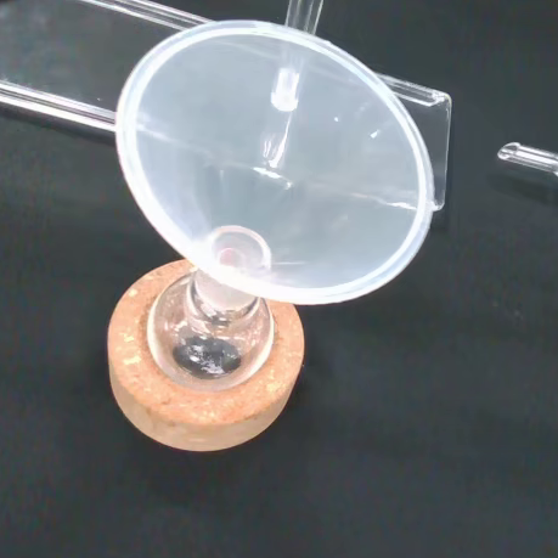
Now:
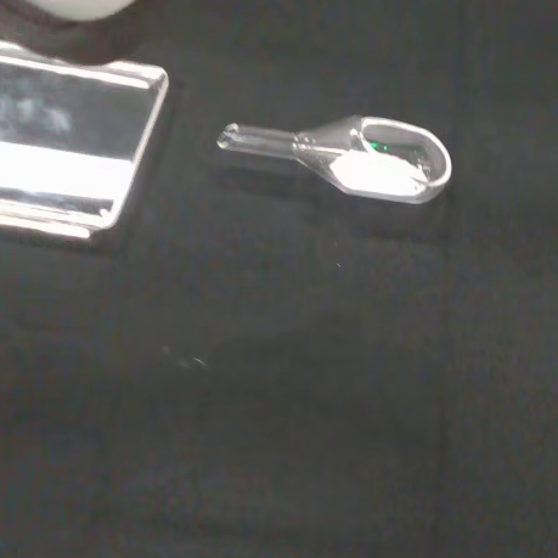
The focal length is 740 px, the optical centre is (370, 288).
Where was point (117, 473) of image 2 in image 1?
[483, 385]
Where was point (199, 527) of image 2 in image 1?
[545, 426]
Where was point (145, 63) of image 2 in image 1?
[431, 88]
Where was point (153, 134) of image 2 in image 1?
[445, 144]
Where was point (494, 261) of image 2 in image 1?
out of view
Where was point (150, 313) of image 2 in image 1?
[475, 276]
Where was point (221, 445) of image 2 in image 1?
[545, 373]
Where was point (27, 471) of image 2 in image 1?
[424, 377]
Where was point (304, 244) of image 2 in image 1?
out of view
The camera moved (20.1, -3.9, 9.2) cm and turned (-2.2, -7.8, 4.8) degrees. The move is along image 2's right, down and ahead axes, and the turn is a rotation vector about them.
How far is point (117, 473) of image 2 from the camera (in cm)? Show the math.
In image 1: (483, 385)
Lens distortion: small
Corrected for the turn = (483, 385) rotated by (2.2, 7.8, -4.8) degrees = (595, 344)
Disparity in x = 595 − 117 = 478 px
Pixels from centre = 595 − 370 = 225 px
Depth = (focal length × move right − pixels from centre × move ahead) / disparity = (740 × 20.1 − 225 × 9.2) / 478 = (14874 − 2070) / 478 = 12804 / 478 = 26.8 cm
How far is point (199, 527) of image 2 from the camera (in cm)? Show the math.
In image 1: (545, 426)
Lens distortion: small
Corrected for the turn = (545, 426) rotated by (2.2, 7.8, -4.8) degrees = (664, 382)
Disparity in x = 664 − 199 = 465 px
Pixels from centre = 664 − 370 = 294 px
Depth = (focal length × move right − pixels from centre × move ahead) / disparity = (740 × 20.1 − 294 × 9.2) / 465 = (14874 − 2704.8) / 465 = 12169.2 / 465 = 26.2 cm
